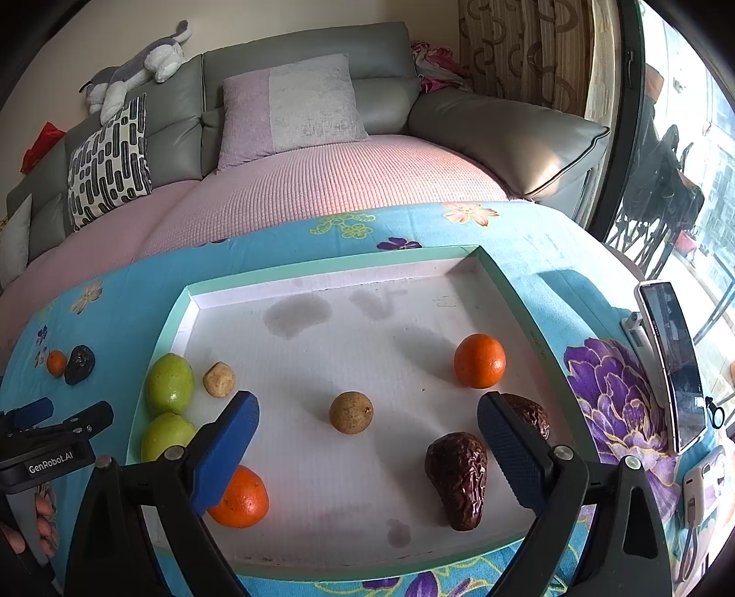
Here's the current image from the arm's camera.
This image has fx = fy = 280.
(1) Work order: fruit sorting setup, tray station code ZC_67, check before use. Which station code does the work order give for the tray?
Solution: ZC_67
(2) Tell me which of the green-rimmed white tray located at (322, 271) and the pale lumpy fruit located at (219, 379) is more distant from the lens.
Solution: the green-rimmed white tray
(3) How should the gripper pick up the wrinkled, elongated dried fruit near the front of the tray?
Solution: Close the jaws gently across its narrow middle so that the wrinkled skin isn't crushed.
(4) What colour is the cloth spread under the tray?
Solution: Mostly light blue
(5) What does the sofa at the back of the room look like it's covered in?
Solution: It looks like it's covered in leather or a leather-like material.
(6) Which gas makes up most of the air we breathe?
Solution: Nitrogen
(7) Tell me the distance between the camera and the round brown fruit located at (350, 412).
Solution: roughly 15.1 cm
